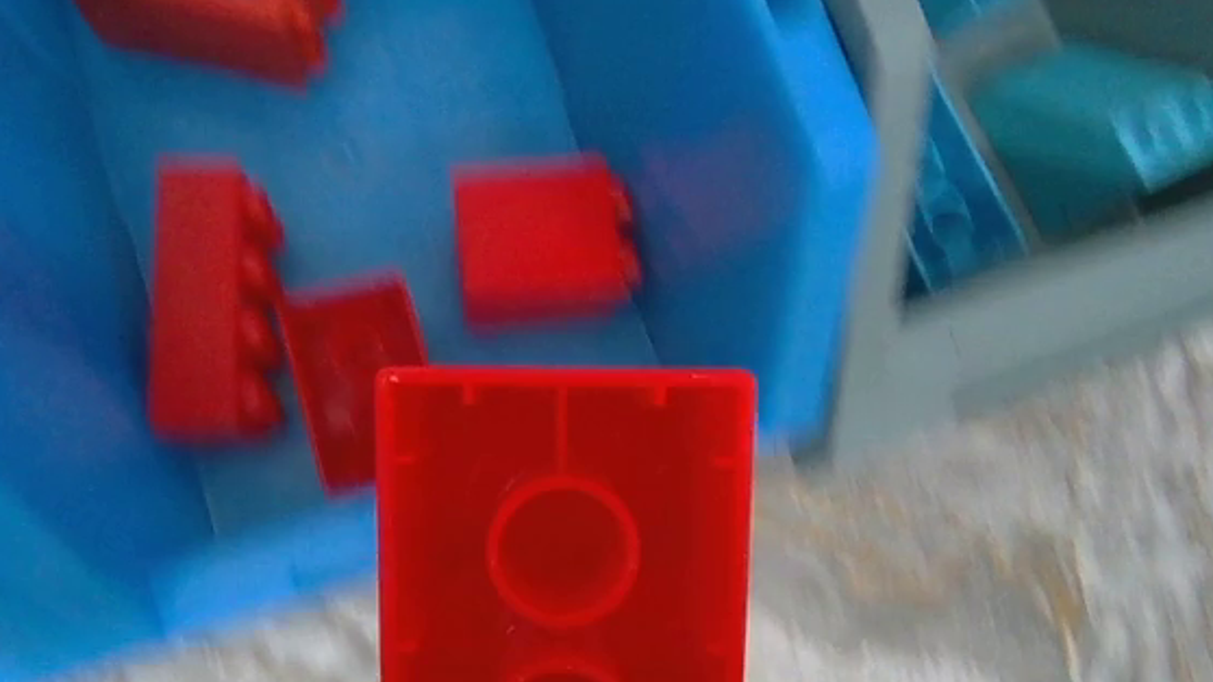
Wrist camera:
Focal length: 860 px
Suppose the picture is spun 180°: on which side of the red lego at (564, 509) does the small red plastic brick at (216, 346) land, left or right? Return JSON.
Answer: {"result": "right"}
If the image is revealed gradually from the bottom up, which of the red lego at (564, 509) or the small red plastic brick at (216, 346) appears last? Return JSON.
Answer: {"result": "the small red plastic brick"}
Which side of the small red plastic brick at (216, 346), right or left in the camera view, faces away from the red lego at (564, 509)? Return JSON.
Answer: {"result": "left"}
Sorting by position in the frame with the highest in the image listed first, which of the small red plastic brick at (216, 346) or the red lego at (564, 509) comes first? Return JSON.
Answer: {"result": "the small red plastic brick"}
